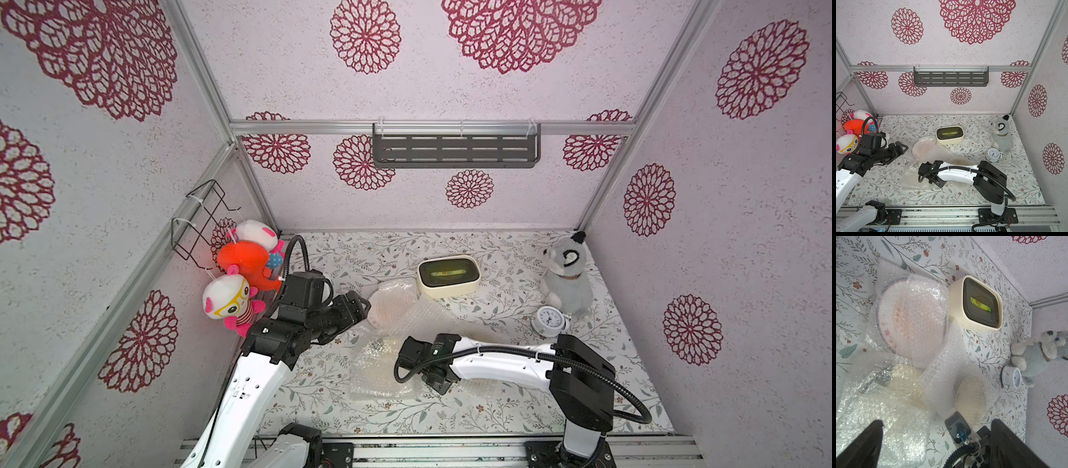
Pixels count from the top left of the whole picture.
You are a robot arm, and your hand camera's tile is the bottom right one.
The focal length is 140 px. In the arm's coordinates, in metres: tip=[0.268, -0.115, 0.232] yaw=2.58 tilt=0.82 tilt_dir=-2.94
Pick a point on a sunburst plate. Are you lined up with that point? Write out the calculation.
Sunburst plate: pixel (909, 320)
Spot straight below the gripper: (872, 383)
Error right in the picture ~ 0.074 m
Error up in the picture ~ 0.119 m
Picture right, in the arm's axes = (cos(yaw), sin(yaw)) = (cos(2.58), sin(2.58)) = (-0.846, 0.533)
Picture up, in the arm's axes = (-sin(yaw), cos(yaw)) = (-0.533, -0.846)
Move = error right * picture right + error up * picture up = 0.074 * (-0.846, 0.533) + 0.119 * (-0.533, -0.846) = (-0.126, -0.061) m
Goal = tip + move = (0.268, -0.115) + (-0.126, -0.061) = (0.142, -0.176) m
Length of the move = sqrt((-0.126)**2 + (-0.061)**2) = 0.140 m
Lined up (within 0.02 m)? 0.140 >= 0.02, so no
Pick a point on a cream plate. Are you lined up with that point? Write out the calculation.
Cream plate: pixel (968, 394)
Spot straight below the gripper: (872, 383)
Error right in the picture ~ 0.275 m
Error up in the picture ~ -0.067 m
Picture right, in the arm's axes = (cos(yaw), sin(yaw)) = (cos(2.58), sin(2.58)) = (-0.846, 0.533)
Picture up, in the arm's axes = (-sin(yaw), cos(yaw)) = (-0.533, -0.846)
Move = error right * picture right + error up * picture up = 0.275 * (-0.846, 0.533) + (-0.067) * (-0.533, -0.846) = (-0.197, 0.203) m
Goal = tip + move = (0.268, -0.115) + (-0.197, 0.203) = (0.071, 0.088) m
Length of the move = sqrt((-0.197)**2 + 0.203**2) = 0.283 m
Lined up (within 0.02 m)? 0.283 >= 0.02, so no
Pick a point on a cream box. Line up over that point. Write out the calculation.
Cream box: pixel (979, 305)
Spot straight below the gripper: (872, 383)
Error right in the picture ~ 0.283 m
Error up in the picture ~ 0.184 m
Picture right, in the arm's axes = (cos(yaw), sin(yaw)) = (cos(2.58), sin(2.58)) = (-0.846, 0.533)
Picture up, in the arm's axes = (-sin(yaw), cos(yaw)) = (-0.533, -0.846)
Move = error right * picture right + error up * picture up = 0.283 * (-0.846, 0.533) + 0.184 * (-0.533, -0.846) = (-0.337, -0.005) m
Goal = tip + move = (0.268, -0.115) + (-0.337, -0.005) = (-0.069, -0.120) m
Length of the move = sqrt((-0.337)**2 + (-0.005)**2) = 0.337 m
Lined up before the move (within 0.02 m)? 0.337 >= 0.02, so no
